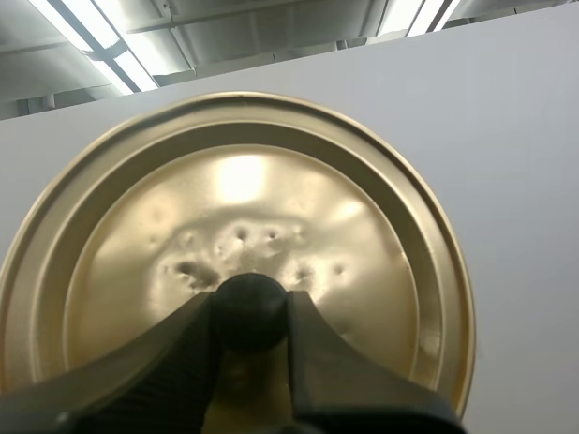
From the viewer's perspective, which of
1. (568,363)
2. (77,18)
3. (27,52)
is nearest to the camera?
(568,363)

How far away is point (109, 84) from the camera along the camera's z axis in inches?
86.39

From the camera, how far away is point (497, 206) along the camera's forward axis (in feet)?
1.310

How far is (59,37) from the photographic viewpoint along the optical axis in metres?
1.762

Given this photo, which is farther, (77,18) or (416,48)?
(77,18)

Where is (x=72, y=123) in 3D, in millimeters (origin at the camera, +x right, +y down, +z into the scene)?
(-273, -118, 457)

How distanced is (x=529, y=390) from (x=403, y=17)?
1.871 meters

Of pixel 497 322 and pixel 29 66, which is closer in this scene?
pixel 497 322

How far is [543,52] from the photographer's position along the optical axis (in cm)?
43.3

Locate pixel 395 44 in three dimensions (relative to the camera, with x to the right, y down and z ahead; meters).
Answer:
(0.132, -0.214, 0.448)

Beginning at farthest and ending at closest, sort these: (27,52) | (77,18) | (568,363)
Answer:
(27,52) > (77,18) > (568,363)

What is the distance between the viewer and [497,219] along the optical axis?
0.398m

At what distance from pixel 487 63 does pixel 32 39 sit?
2.126 metres

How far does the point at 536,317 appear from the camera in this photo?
1.291 ft

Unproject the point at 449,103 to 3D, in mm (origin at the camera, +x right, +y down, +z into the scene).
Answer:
(187, -133, 424)

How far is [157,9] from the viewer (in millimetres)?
1612

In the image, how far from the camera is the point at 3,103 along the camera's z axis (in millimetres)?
2297

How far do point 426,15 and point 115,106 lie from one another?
1823 millimetres

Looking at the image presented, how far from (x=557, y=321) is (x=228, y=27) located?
1838 mm

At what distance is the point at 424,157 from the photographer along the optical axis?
1.345ft

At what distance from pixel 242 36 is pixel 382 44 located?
5.316ft

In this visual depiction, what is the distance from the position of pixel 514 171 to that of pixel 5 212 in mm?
595

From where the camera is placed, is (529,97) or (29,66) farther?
(29,66)
